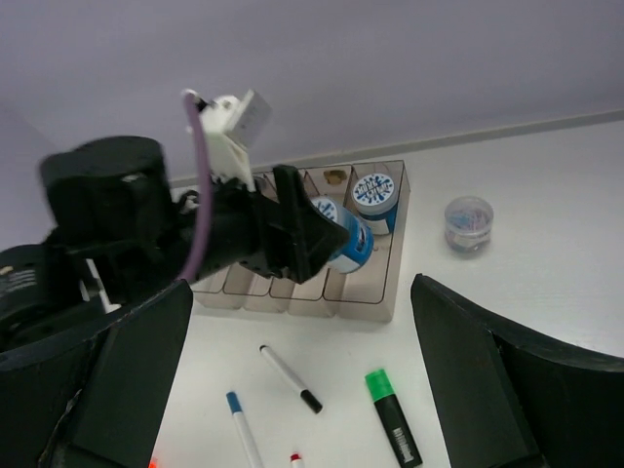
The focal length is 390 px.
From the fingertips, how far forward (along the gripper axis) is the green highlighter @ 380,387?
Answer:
0.069 meters ahead.
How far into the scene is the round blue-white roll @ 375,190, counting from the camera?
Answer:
Somewhere near 0.534 meters.
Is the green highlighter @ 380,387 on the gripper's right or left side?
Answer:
right
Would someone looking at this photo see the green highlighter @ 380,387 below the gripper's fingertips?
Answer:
Yes.
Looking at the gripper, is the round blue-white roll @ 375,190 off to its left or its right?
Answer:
From what I can see, right.
